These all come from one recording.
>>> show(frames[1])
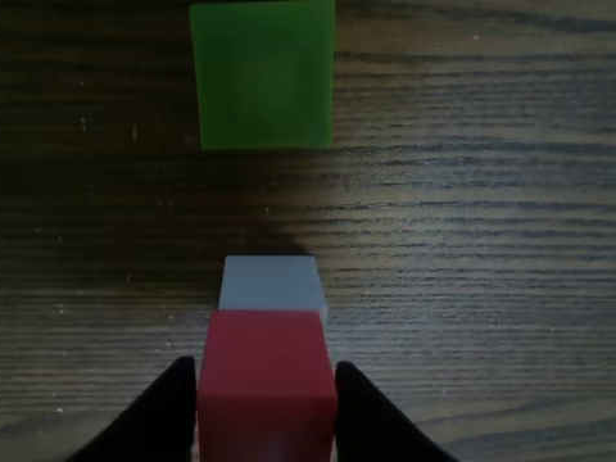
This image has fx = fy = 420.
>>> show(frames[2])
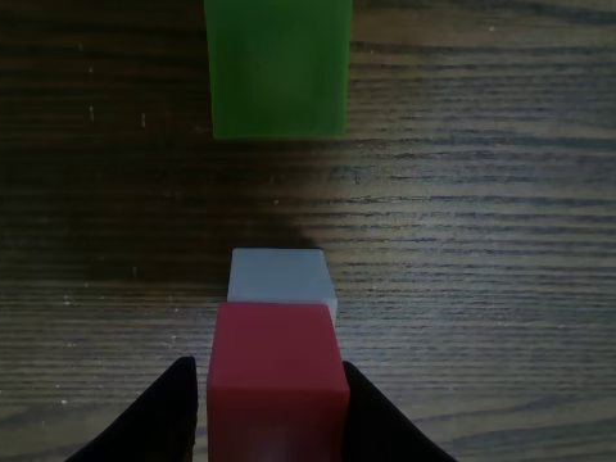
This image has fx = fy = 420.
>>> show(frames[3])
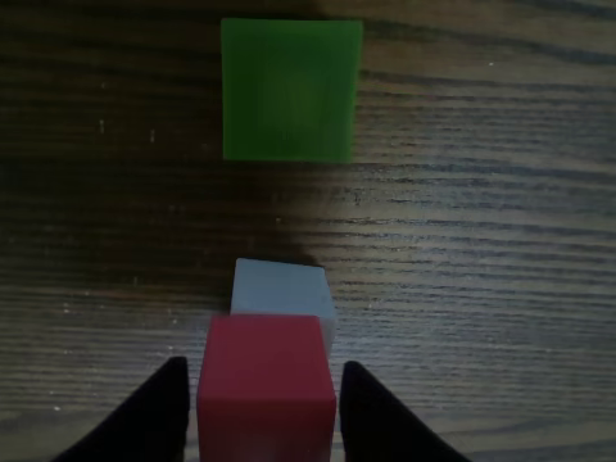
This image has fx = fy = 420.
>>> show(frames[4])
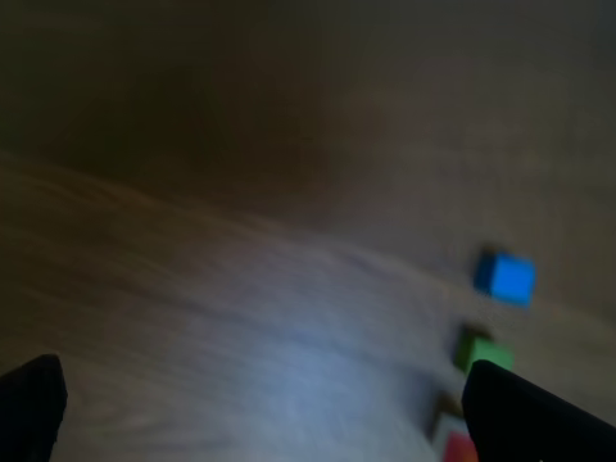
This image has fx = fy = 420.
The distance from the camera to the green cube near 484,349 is 12.3 inches.
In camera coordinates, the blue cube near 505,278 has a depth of 11.9 inches.
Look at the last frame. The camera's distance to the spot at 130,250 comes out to 11.9 inches.
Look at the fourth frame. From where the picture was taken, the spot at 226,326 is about 12.0 inches away.
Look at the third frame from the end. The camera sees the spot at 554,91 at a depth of 4.4 inches.
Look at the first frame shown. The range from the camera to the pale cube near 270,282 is 4.2 inches.
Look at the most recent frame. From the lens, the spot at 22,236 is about 11.6 inches away.
